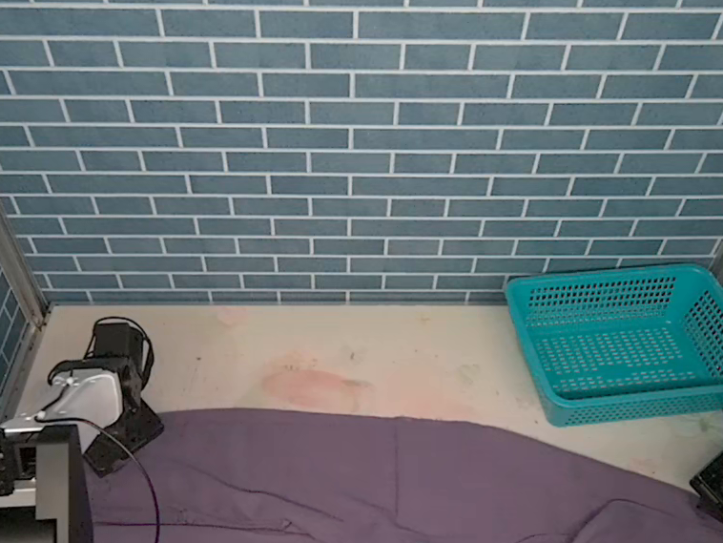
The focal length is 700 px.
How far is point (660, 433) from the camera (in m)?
1.078
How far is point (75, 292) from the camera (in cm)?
124.5
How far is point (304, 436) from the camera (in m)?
1.062
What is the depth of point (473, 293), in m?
1.266
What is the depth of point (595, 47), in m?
0.917
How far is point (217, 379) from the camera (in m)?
1.127
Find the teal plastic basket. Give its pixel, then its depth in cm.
(595, 344), 118.8 cm
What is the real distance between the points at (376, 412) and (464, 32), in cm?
54.7
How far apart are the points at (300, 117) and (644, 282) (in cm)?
62.0
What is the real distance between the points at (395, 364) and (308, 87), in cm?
44.5
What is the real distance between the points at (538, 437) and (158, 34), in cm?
77.0
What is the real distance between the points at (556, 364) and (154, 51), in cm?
76.4
